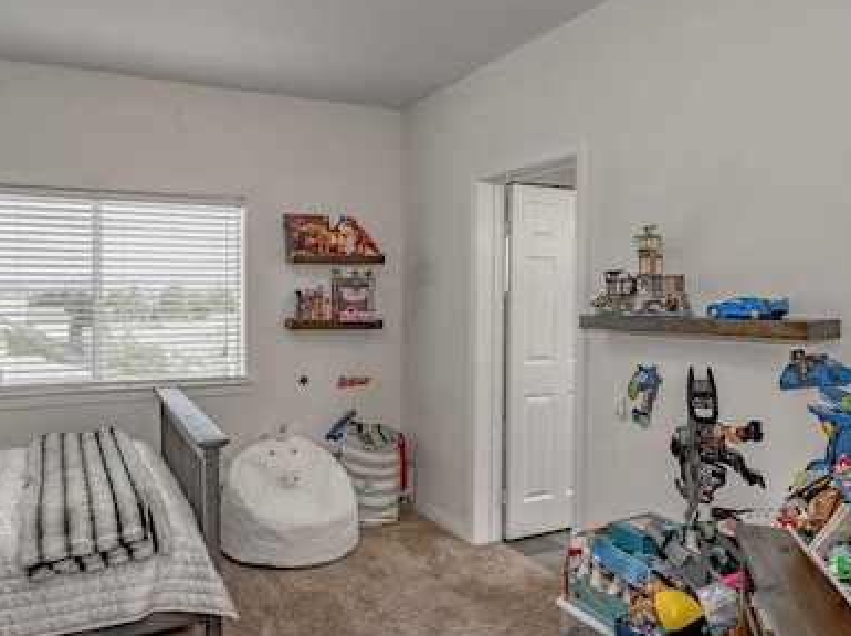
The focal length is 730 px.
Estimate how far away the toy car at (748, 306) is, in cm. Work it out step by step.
Edge pixels: (707, 306), (789, 308)
Real size ≈ 24.6 cm
Size in pixels = √((789 - 707)² + (308 - 306)²) = 82 px
Depth = focal length × real size / size in pixels = 730 × 24.6 / 82 = 219.0 cm
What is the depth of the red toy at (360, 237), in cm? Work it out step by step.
Edge pixels: (341, 215), (373, 257)
Real size ≈ 32.3 cm
Size in pixels = √((373 - 341)² + (257 - 215)²) = 53 px
Depth = focal length × real size / size in pixels = 730 × 32.3 / 53 = 444.9 cm
